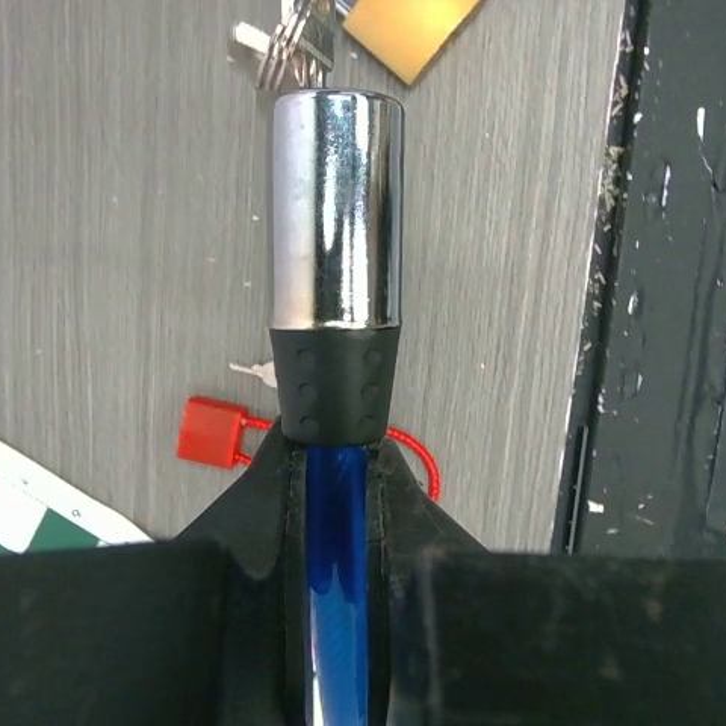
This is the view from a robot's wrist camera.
Q: How long would the cylinder at [335, 127] be if I held it up to a ruler (cm)? Just the number.
A: 3.7
Q: How much jaw opening does the cylinder at [335, 127] require (cm)? Just the number.
A: 2.1
